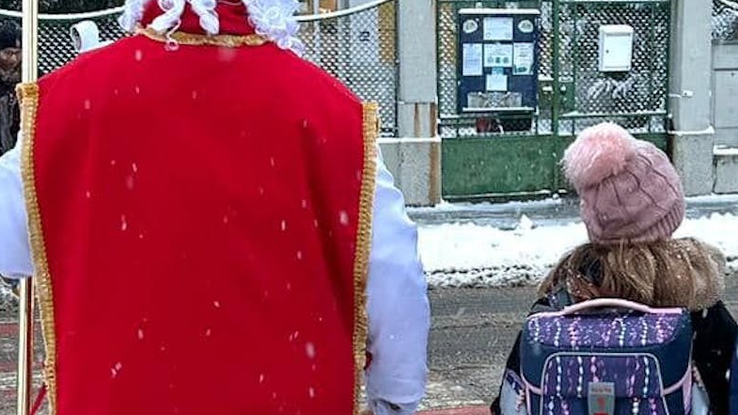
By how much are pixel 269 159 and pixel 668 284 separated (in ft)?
3.27

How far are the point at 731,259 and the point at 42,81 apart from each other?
358 inches

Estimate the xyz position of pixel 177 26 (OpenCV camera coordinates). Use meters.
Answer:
(-0.33, -0.31, 2.14)

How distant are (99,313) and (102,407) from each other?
0.53 feet

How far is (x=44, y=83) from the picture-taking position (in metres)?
2.17

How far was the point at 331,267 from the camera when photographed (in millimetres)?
2236

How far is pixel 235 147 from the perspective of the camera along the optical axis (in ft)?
6.86

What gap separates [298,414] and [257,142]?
1.58 ft

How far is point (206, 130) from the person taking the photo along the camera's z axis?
6.83 feet

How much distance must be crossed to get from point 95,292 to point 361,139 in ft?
1.77

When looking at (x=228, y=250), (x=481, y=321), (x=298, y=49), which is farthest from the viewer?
(x=481, y=321)

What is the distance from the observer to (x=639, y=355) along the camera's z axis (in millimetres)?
2417

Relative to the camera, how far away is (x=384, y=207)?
7.37ft

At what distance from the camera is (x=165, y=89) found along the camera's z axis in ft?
6.87

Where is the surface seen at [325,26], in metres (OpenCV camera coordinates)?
(-0.47, -1.99, 13.76)

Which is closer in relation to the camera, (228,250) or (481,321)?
(228,250)

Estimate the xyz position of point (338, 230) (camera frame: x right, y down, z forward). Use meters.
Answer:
(-0.05, 0.04, 2.20)

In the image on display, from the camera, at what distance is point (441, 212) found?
13480 millimetres

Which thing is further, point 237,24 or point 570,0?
point 570,0

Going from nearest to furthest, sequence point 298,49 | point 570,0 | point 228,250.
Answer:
point 228,250, point 298,49, point 570,0

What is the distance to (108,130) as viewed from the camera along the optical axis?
2.09 m

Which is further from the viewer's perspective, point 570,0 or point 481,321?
point 570,0

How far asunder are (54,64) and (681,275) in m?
11.6
